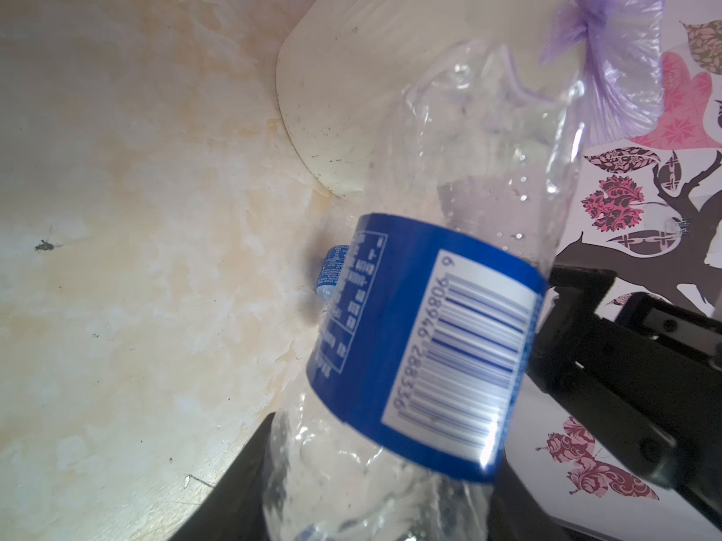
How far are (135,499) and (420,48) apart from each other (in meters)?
0.354

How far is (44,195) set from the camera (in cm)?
19.0

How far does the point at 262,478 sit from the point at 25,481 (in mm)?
208

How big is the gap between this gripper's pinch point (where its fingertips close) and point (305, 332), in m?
0.241

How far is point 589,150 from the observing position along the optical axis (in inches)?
19.78

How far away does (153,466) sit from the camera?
0.724 ft

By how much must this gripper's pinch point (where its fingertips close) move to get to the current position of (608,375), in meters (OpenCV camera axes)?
(0.117, -0.001, 0.047)

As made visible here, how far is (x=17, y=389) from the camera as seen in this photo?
177 millimetres

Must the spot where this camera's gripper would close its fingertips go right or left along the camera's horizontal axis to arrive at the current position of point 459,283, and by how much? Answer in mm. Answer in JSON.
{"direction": "right", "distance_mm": 18}

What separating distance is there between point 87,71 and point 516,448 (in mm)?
890

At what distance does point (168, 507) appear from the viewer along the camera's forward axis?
0.739ft

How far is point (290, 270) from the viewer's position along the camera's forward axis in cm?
32.2

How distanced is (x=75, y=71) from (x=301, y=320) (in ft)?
0.830

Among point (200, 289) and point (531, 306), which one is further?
point (200, 289)

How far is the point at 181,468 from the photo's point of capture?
0.233 m

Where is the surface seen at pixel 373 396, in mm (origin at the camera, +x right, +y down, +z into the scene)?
(3, 22, 59)

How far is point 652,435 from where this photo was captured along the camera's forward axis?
0.379 ft

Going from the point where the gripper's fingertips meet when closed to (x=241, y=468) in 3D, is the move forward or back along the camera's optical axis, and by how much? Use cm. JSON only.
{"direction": "back", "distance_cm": 2.6}

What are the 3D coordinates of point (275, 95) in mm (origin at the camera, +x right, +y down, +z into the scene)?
(-94, -182, 329)

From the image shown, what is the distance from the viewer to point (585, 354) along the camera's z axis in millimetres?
155

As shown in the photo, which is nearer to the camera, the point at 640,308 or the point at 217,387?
the point at 640,308

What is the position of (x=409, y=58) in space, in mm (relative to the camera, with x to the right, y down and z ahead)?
(36, -150, 222)

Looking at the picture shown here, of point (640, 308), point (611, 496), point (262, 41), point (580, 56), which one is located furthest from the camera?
point (611, 496)

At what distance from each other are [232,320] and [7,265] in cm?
13.7

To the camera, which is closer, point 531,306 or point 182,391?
point 531,306

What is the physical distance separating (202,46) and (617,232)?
63.9 centimetres

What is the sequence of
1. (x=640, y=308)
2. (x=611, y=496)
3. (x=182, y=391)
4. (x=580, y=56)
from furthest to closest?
(x=611, y=496) → (x=182, y=391) → (x=580, y=56) → (x=640, y=308)
